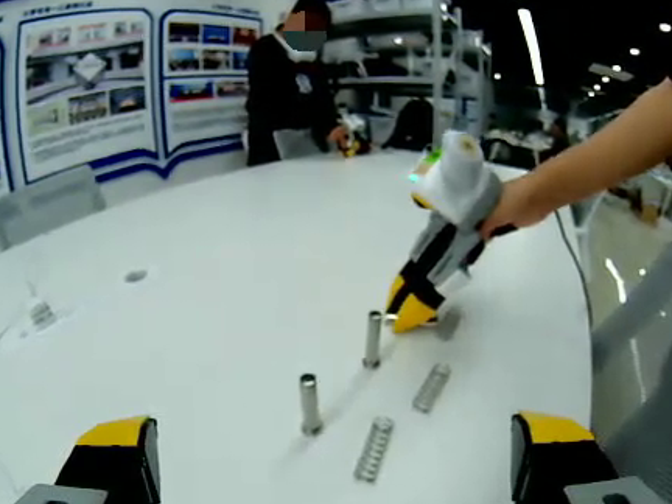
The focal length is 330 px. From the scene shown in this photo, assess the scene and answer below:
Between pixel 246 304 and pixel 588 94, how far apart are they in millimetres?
6042

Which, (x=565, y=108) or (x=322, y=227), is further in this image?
(x=565, y=108)

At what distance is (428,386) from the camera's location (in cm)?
26.3

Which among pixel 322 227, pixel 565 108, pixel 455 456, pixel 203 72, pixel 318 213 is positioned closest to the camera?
pixel 455 456

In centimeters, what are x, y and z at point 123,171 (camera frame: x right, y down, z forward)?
(-139.9, -54.7, 181.2)

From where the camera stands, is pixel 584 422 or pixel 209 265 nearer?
pixel 584 422

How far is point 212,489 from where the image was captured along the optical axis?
17.3cm

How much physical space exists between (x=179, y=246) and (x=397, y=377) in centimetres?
46.3

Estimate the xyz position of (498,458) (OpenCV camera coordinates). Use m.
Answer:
(0.125, 0.154, 0.192)

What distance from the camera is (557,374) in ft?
0.864

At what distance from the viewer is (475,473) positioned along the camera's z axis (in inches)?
7.21

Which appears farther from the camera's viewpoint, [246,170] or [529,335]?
[246,170]

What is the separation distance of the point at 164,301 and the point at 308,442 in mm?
284

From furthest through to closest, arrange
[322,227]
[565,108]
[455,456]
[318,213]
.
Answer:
1. [565,108]
2. [318,213]
3. [322,227]
4. [455,456]

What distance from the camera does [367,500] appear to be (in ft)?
0.566

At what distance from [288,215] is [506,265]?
450 mm

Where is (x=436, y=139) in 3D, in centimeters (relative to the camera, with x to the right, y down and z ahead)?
(68.3, -77.2, 208.6)

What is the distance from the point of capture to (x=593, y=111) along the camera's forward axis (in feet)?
12.425

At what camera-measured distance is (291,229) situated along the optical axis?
24.75 inches

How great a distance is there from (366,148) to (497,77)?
14.783 ft

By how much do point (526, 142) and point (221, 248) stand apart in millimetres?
5097

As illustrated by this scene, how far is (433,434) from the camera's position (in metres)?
0.221

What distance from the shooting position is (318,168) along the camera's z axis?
1.233 meters
